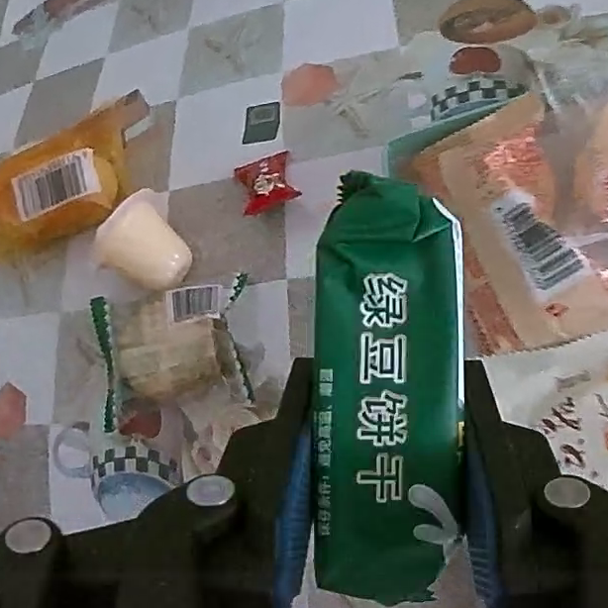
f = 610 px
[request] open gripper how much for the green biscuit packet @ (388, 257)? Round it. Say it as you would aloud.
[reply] One inch
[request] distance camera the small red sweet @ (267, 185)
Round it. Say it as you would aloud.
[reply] Eleven inches
